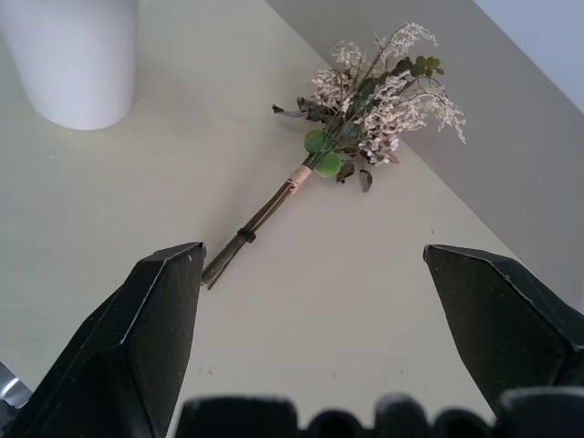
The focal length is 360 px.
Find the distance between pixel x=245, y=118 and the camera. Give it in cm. 35.3
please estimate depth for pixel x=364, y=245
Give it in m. 0.359
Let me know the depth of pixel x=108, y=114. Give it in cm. 27.7
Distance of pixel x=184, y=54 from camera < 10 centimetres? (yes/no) no
